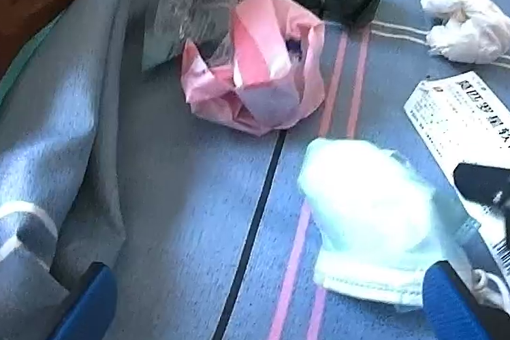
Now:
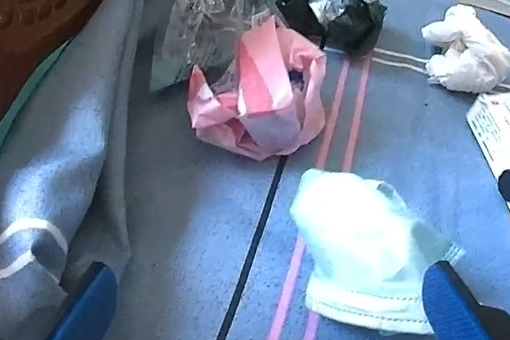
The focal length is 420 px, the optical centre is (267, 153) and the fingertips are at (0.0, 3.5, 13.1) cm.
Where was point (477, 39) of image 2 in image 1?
[479, 9]
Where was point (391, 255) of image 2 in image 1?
[410, 224]
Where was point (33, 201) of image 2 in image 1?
[18, 183]
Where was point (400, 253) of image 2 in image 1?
[421, 222]
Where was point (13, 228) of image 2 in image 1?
out of view
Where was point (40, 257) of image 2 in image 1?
[27, 242]
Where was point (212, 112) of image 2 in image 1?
[207, 86]
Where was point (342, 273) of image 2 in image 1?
[355, 245]
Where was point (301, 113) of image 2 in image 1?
[300, 84]
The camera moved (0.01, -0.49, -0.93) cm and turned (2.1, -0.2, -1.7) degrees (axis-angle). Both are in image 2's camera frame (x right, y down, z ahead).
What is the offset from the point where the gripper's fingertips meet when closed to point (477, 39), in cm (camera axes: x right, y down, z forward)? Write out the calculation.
Match in image 1: (479, 9)
Lens distortion: too large to triangulate
Depth by eye ≈ 25.3 cm
Right of the camera ≈ 14.4 cm
Down from the camera ≈ -7.7 cm
Offset = (right, down, depth) - fingertips = (14.4, -7.7, 25.3) - (0.0, 3.5, 13.1) = (14.4, -11.2, 12.2) cm
Would the fingertips close on that exact spot? no
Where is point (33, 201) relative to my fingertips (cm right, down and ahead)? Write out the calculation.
Match in image 1: (18, 183)
Lens distortion: too large to triangulate
Depth by eye ≈ 13.1 cm
Right of the camera ≈ -8.3 cm
Down from the camera ≈ 1.7 cm
Offset = (right, down, depth) - fingertips = (-8.3, 1.7, 13.1) - (0.0, 3.5, 13.1) = (-8.3, -1.8, 0.0) cm
Would the fingertips close on that exact spot? no
